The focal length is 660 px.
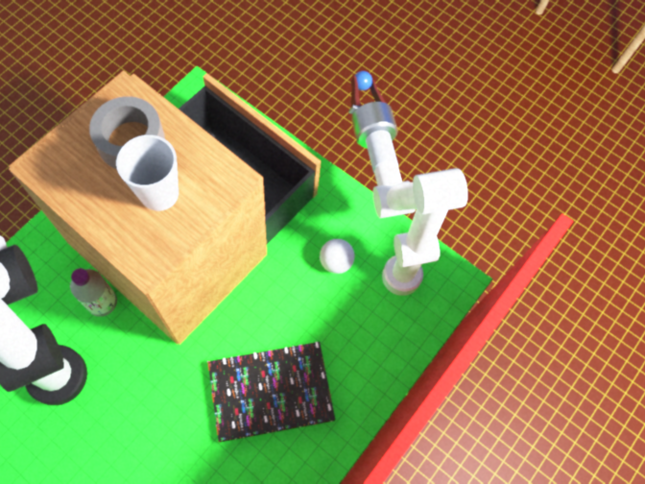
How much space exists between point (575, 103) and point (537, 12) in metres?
0.434

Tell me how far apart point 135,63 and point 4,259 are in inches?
65.52

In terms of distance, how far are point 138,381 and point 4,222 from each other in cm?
125.4

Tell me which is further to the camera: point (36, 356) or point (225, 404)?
point (225, 404)

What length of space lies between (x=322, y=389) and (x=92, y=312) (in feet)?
1.566

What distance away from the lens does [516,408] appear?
2.073 meters

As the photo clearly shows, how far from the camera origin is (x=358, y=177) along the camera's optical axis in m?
2.352

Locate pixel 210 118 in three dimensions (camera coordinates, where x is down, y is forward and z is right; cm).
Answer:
(-27.8, 146.7, -25.2)

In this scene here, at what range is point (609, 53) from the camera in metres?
2.620

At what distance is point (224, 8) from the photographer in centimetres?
261.1

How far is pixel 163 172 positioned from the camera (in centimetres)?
104.7

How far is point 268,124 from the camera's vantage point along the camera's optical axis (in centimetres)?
131.1

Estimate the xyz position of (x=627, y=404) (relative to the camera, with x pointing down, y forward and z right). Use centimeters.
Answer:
(50.7, 209.8, 94.9)

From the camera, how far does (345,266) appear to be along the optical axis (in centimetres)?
131.7

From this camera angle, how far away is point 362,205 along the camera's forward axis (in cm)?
142.8

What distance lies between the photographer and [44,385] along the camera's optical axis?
116.1 cm

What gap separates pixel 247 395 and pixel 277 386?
0.060m

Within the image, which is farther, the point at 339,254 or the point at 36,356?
the point at 339,254

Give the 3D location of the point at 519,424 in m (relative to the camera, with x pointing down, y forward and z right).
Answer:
(0.563, 2.054, 0.606)

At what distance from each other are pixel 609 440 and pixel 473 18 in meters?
1.635
